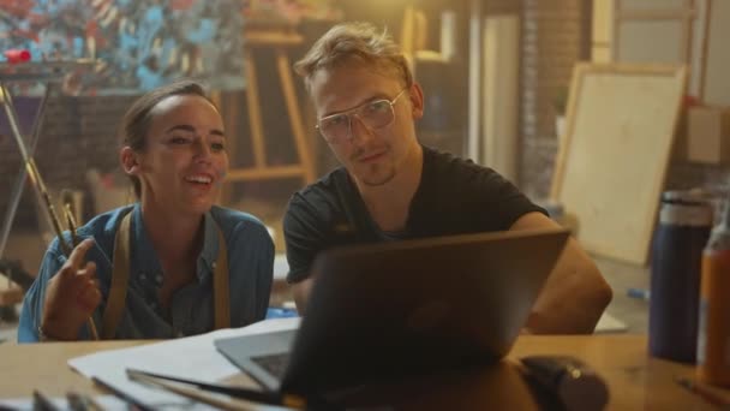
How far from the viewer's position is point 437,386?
111 centimetres

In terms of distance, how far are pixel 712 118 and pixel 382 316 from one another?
3573mm

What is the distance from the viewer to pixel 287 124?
19.1ft

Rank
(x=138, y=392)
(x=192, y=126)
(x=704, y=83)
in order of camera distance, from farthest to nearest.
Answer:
(x=704, y=83) > (x=192, y=126) > (x=138, y=392)

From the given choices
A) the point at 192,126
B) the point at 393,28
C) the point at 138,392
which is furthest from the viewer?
the point at 393,28

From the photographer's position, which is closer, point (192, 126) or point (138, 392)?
point (138, 392)

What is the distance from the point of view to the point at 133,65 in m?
4.38

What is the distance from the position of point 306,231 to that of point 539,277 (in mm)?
692

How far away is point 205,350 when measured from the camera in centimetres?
120

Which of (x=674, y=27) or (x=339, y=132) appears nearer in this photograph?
(x=339, y=132)

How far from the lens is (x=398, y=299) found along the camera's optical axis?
0.99 meters

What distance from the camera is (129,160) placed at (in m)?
1.92

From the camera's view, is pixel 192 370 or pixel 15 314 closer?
pixel 192 370

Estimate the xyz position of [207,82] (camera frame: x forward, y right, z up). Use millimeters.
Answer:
(4605, -792, 617)

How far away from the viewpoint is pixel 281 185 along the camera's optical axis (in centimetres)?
586

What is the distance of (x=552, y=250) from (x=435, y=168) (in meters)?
0.71

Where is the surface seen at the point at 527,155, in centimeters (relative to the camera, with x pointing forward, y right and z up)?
(538, 95, 29)

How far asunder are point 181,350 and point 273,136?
183 inches

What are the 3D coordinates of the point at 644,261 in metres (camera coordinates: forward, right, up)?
(4.44, 1.35, -0.27)

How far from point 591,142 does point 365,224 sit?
129 inches

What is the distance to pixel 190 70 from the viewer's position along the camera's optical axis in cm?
460

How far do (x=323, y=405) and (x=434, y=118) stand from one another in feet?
16.4

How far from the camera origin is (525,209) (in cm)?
168
